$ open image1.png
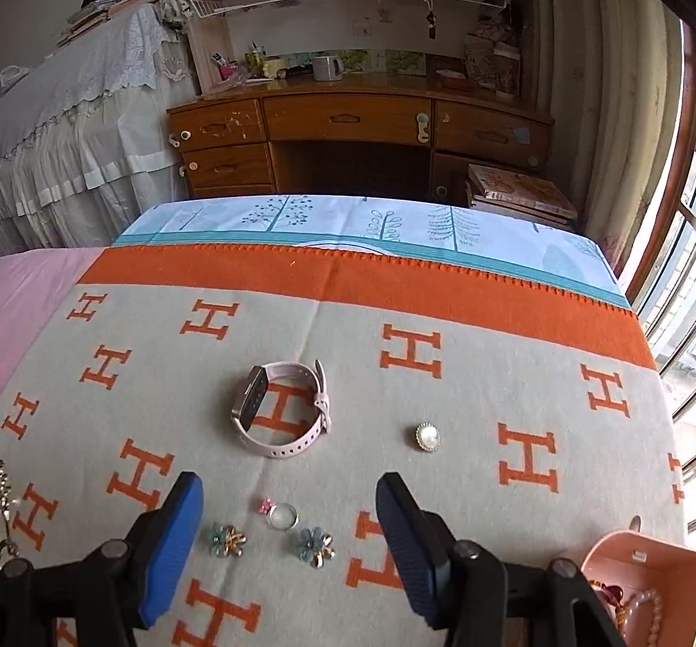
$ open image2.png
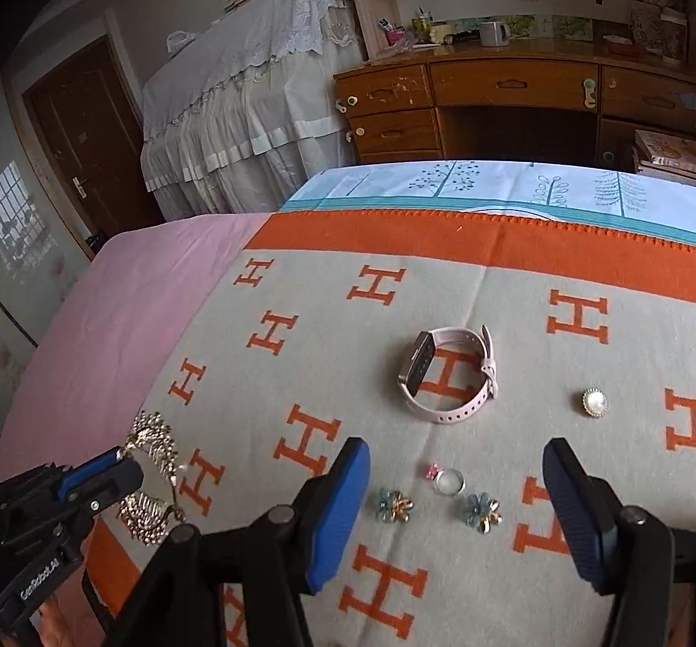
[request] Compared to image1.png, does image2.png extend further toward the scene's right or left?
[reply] Left.
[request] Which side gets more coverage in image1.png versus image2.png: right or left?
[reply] Right.
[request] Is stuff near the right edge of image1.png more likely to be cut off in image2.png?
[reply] Yes.
